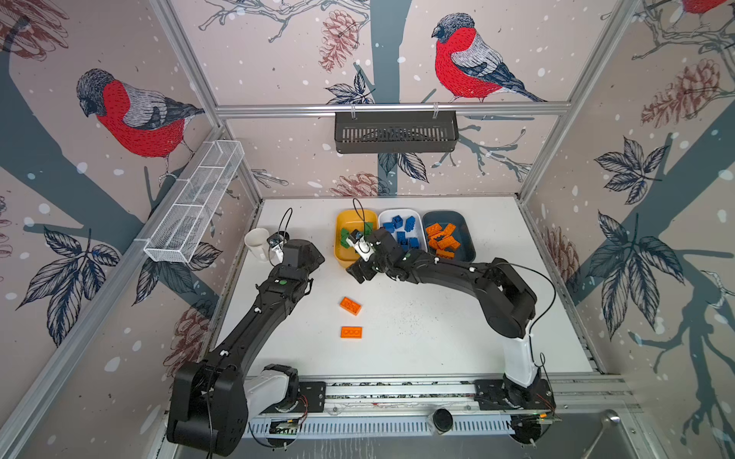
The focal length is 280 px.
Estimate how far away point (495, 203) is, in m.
1.215
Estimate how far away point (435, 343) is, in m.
0.845
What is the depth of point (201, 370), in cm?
41.3
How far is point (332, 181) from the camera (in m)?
1.217
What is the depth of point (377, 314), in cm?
89.8
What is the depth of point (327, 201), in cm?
124.7
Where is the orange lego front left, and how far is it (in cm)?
(347, 331), 85.4 cm
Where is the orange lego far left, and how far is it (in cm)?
(348, 304), 90.7 cm
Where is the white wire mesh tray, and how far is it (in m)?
(213, 167), 0.894 m
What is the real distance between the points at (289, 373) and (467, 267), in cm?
47.6
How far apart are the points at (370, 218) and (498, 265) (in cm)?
62.3
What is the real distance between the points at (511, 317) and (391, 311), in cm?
45.6
